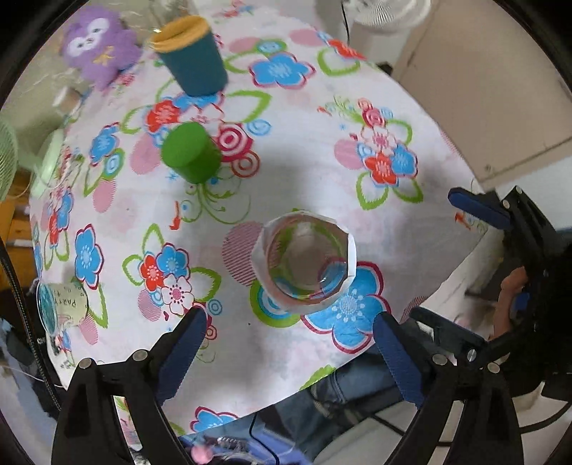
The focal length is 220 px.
Not the length, the width: how wide is the cup? Answer in millimetres.
65mm
The cup is how far from the camera? Answer in millimetres.
134mm
Work out how far the floral tablecloth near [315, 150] is from the camera's viewpoint. Answer in millimetres.
207mm
